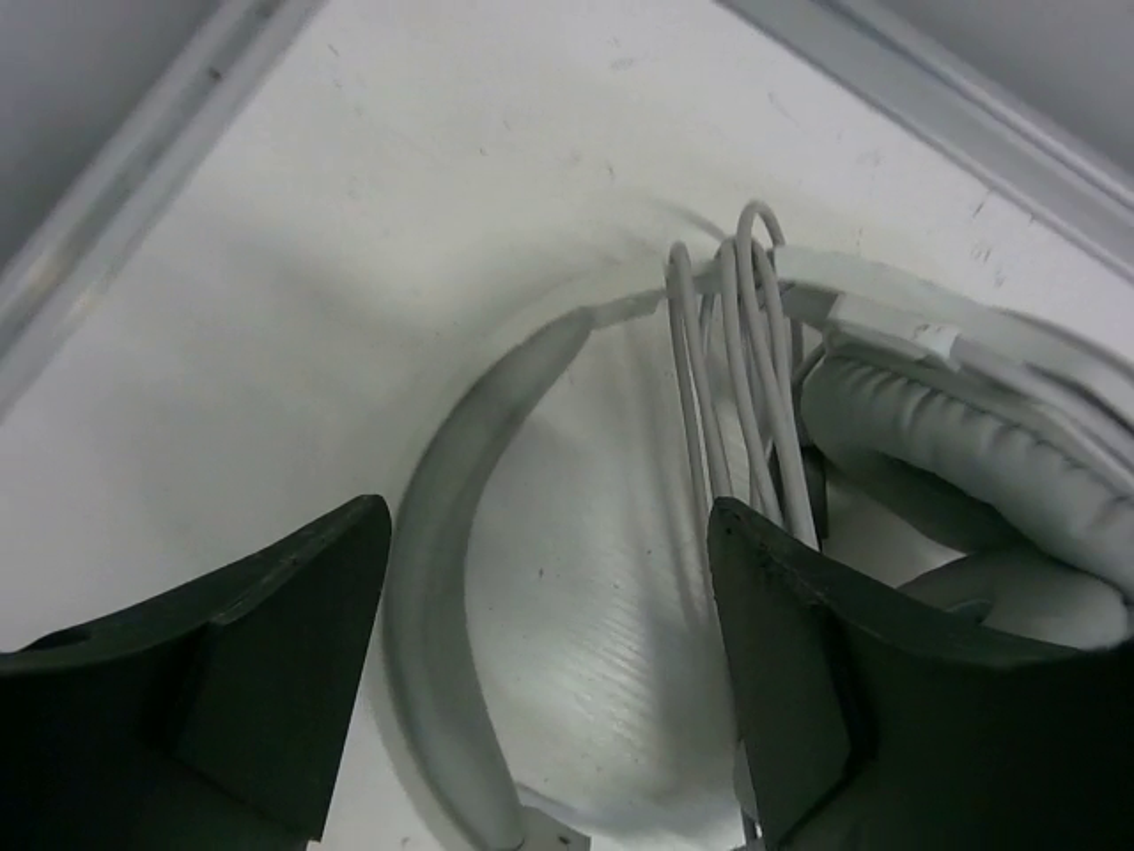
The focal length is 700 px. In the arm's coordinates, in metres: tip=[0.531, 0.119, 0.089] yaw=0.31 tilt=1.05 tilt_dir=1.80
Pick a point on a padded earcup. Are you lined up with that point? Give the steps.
Padded earcup: pixel (963, 460)
Going straight down, the gripper lands at: (521, 523)
Offset right in the image ≈ 0.103 m
Offset up in the image ≈ 0.012 m
Image right, in the arm's axes = (cos(yaw), sin(yaw)) = (cos(0.31), sin(0.31)) = (0.952, 0.305)
Image up, in the arm's axes = (-sin(yaw), cos(yaw)) = (-0.305, 0.952)
Move = offset right × image right + offset up × image up = 0.103 × (0.952, 0.305) + 0.012 × (-0.305, 0.952) = (0.094, 0.043) m
New position = tip + move = (0.531, 0.119) + (0.094, 0.043) = (0.625, 0.162) m
Distance to move = √(0.094² + 0.043²) = 0.103 m
Lined up (within 0.02 m)? 0.103 ≥ 0.02, so no
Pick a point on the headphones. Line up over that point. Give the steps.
Headphones: pixel (982, 421)
Going straight down, the gripper lands at: (521, 523)
Offset right in the image ≈ 0.104 m
Offset up in the image ≈ 0.020 m
Image right, in the arm's axes = (cos(yaw), sin(yaw)) = (cos(0.31), sin(0.31)) = (0.952, 0.305)
Image up, in the arm's axes = (-sin(yaw), cos(yaw)) = (-0.305, 0.952)
Move = offset right × image right + offset up × image up = 0.104 × (0.952, 0.305) + 0.020 × (-0.305, 0.952) = (0.093, 0.051) m
New position = tip + move = (0.531, 0.119) + (0.093, 0.051) = (0.624, 0.170) m
Distance to move = √(0.093² + 0.051²) = 0.106 m
Already lined up (within 0.02 m)? 0.106 ≥ 0.02, so no
